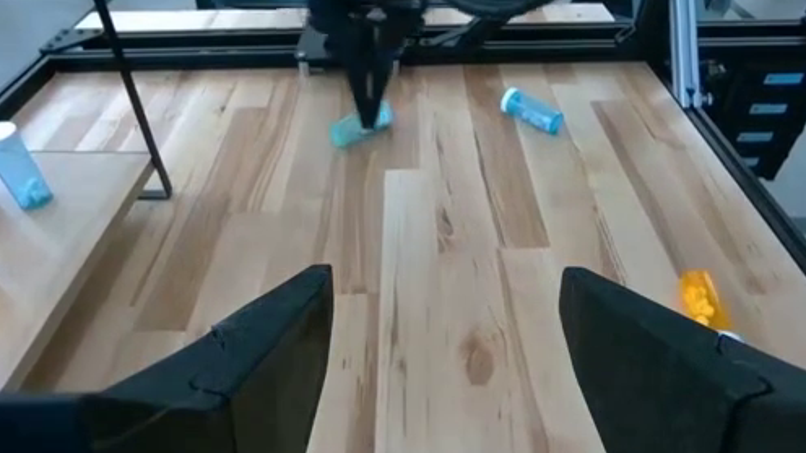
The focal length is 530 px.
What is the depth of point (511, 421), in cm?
30.7
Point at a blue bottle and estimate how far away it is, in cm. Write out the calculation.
Pixel: (520, 106)
Edges: (503, 97), (559, 123)
Span in the image = √((559 - 503)² + (123 - 97)²) = 62 px
True span ≈ 6.4 cm
Depth = focal length × true span / span in the image = 530 × 6.4 / 62 = 54.7 cm
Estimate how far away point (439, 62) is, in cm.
63.6
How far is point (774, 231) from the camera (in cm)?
42.0
